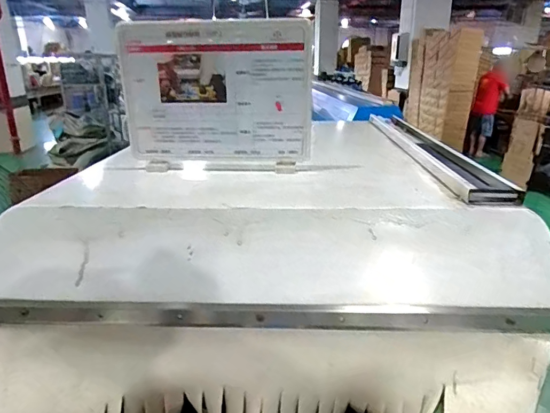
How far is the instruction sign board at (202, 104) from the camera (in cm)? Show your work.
Edges: (123, 94), (311, 94)
Actual size ≈ 29.6 cm
Size in pixels = 311 − 123 = 188 px
Focal length ≈ 420 px
Depth = focal length × actual size ÷ size in pixels = 420 × 29.6 ÷ 188 = 66.1 cm
